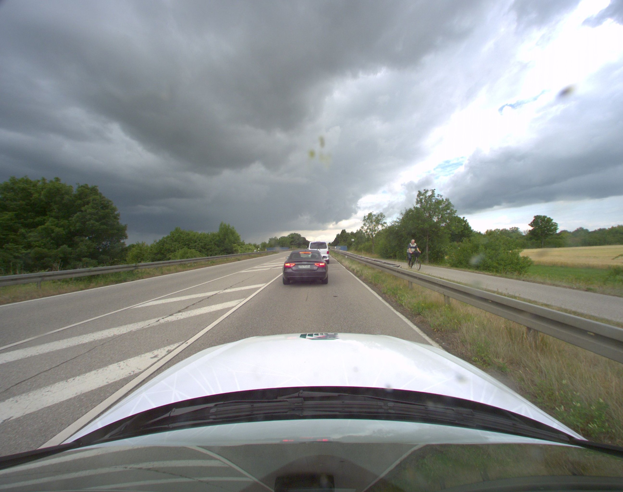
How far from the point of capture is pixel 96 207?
2029 cm

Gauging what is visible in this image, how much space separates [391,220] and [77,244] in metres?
28.1

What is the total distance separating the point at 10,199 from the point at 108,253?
7274 millimetres

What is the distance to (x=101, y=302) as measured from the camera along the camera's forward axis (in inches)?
267

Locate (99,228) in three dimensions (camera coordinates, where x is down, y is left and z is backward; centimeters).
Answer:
(-137, 1860, -2001)

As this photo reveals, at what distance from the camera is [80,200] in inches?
791

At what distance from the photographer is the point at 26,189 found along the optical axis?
18946mm

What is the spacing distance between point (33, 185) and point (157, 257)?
39.0ft

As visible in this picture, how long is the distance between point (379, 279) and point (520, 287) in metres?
4.66

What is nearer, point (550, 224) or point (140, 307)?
point (140, 307)

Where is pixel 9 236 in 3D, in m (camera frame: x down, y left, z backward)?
(-0.59, 23.32, -17.75)

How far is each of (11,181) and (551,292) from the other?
3485cm

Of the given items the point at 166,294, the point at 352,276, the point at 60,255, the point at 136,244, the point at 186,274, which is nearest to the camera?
the point at 166,294

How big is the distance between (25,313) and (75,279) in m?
4.42

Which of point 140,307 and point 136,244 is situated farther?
point 136,244

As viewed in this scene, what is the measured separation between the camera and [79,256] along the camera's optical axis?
1916 centimetres

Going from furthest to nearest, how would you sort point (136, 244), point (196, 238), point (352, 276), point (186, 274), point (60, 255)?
point (136, 244) > point (196, 238) > point (60, 255) > point (186, 274) > point (352, 276)

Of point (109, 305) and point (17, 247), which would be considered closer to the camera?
point (109, 305)

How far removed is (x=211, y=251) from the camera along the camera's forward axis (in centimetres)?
3096

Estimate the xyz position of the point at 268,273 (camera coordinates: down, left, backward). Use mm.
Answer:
(1634, 2680, -13119)

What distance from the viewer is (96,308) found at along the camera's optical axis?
604cm

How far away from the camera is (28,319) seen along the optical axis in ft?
17.0

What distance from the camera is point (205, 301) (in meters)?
6.67
